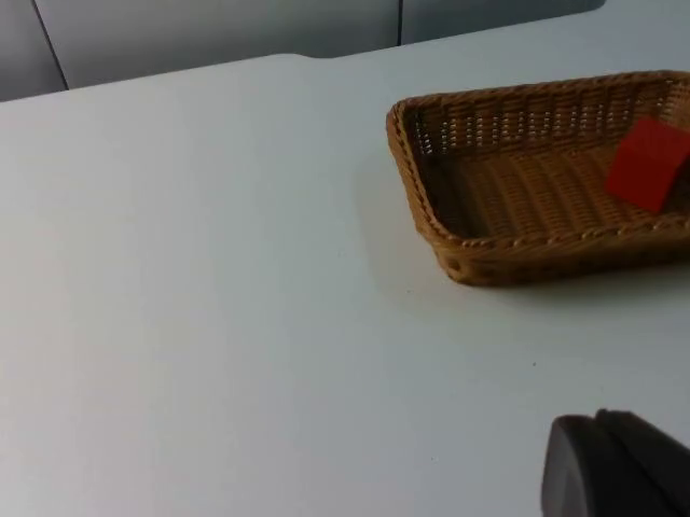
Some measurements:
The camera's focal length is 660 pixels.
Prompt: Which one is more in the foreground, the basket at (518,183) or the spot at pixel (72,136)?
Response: The basket at (518,183).

